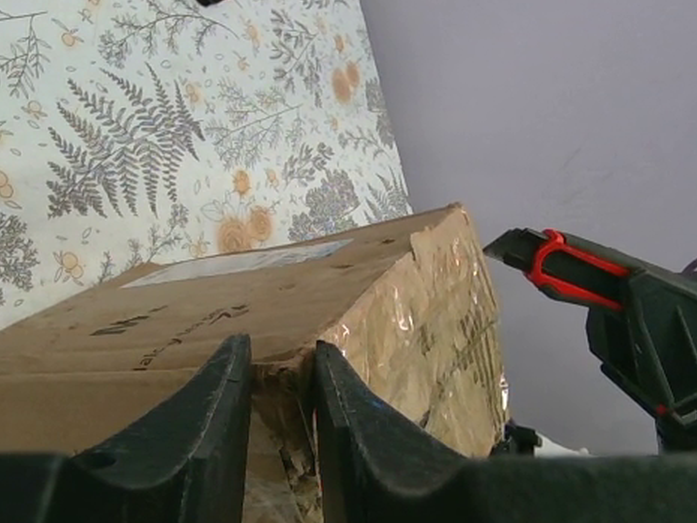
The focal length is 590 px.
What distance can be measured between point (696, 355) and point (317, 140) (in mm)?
390

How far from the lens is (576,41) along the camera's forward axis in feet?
2.296

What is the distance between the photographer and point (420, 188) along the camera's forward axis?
825mm

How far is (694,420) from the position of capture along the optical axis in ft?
1.087

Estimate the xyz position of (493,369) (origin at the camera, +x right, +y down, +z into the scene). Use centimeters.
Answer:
(6.4, 4.8, 26.9)

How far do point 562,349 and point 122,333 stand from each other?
72.0cm

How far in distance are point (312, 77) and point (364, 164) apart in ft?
0.407

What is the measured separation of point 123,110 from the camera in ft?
1.252

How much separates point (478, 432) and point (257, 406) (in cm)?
13.4

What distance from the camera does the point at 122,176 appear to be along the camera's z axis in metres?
0.373

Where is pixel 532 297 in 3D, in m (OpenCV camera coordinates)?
(0.245, 0.049, 0.813)

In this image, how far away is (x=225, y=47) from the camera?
48.8cm

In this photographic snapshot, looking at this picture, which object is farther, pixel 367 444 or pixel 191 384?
pixel 191 384

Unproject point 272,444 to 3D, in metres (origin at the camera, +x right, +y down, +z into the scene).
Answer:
(-0.018, 0.044, 0.139)

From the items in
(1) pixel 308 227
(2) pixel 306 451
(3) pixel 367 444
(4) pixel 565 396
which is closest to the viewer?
(3) pixel 367 444

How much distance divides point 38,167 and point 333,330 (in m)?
0.250

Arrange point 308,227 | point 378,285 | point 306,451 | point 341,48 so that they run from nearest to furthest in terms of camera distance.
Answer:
point 306,451 → point 378,285 → point 308,227 → point 341,48

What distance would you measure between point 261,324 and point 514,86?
0.653m

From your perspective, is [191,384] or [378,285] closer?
[191,384]

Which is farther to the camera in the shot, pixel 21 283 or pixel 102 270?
pixel 102 270

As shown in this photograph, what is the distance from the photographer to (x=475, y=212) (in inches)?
31.70

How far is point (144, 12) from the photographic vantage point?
411 millimetres

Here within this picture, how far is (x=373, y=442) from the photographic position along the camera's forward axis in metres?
0.082
